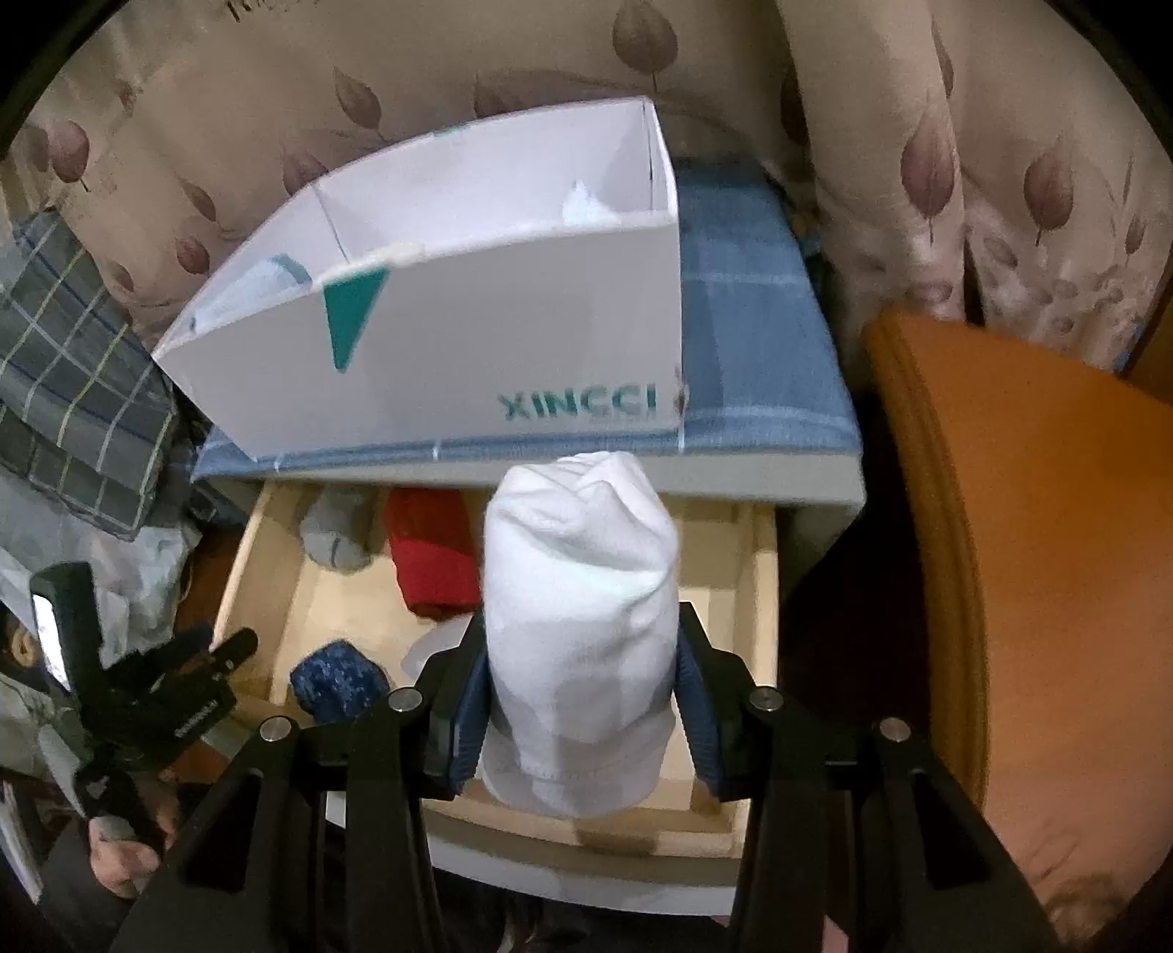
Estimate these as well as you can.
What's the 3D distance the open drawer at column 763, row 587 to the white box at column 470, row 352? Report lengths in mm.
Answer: 191
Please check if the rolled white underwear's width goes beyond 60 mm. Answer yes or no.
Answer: no
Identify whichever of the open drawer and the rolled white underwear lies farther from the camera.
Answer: open drawer
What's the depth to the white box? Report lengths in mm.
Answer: 171
